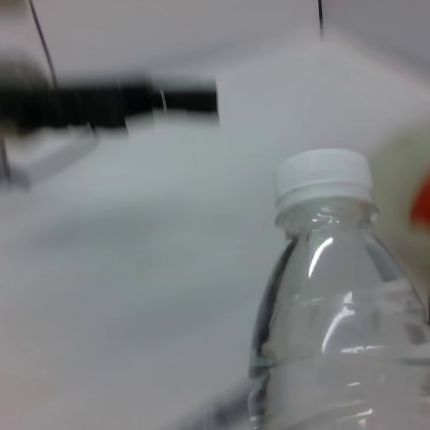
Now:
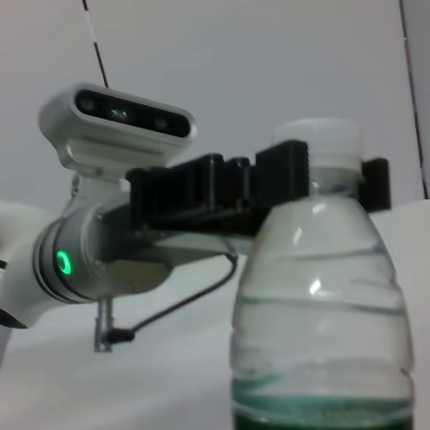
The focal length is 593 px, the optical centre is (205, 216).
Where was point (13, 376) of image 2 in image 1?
out of view
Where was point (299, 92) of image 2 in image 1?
out of view
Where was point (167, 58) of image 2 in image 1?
out of view
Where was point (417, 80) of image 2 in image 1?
out of view
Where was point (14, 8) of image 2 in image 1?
out of view
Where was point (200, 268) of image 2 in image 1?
hidden
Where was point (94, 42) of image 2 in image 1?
out of view
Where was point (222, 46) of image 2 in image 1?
out of view
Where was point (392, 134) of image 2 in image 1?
out of view
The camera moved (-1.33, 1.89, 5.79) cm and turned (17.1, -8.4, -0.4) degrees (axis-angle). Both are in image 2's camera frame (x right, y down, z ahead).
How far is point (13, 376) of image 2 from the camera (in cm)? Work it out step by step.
In image 1: out of view, so can't triangulate
Depth by eye ≈ 62.7 cm
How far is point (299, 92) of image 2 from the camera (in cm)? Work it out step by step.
In image 1: out of view, so can't triangulate
Depth by eye ≈ 82.6 cm
